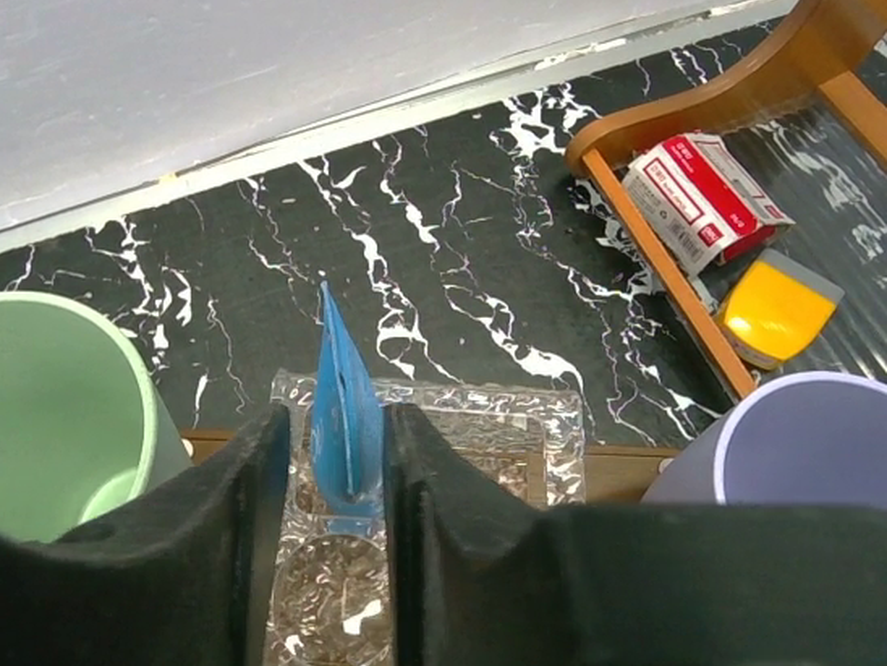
From the wrist camera, does the green cup show up left or right of the gripper? Reply in plain English.
Left, as far as I can tell.
how far in front of the tool tip is the green cup, along the approach
Reply in plain English.
About 30 millimetres along the axis.
